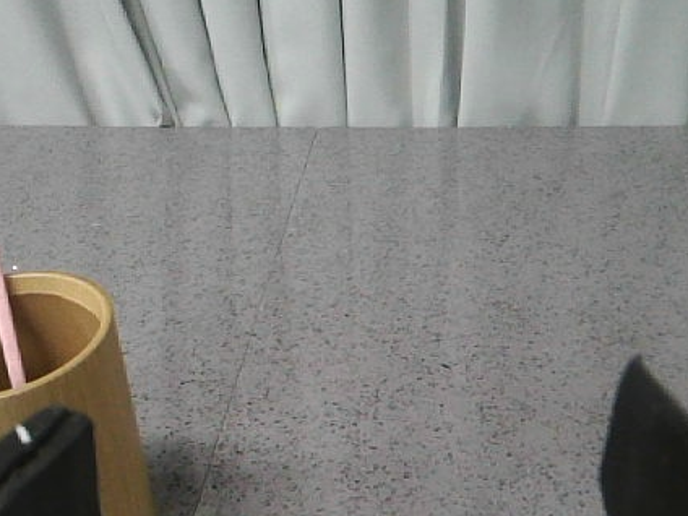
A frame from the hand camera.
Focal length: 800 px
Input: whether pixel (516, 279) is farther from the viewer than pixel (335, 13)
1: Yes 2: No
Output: 2
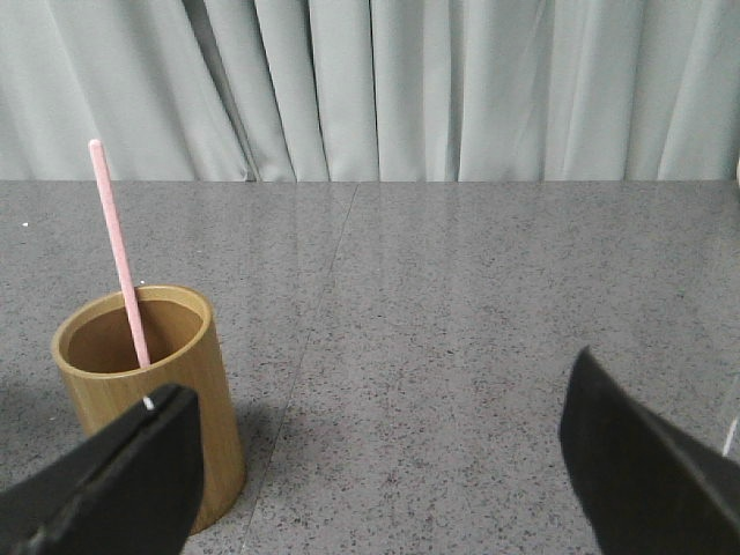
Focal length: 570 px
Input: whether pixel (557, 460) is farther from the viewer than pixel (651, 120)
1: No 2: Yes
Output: 1
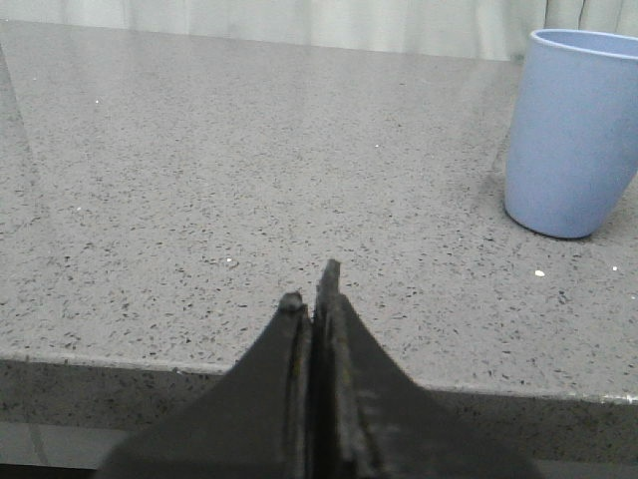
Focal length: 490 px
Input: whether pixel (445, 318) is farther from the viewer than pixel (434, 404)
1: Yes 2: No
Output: 1
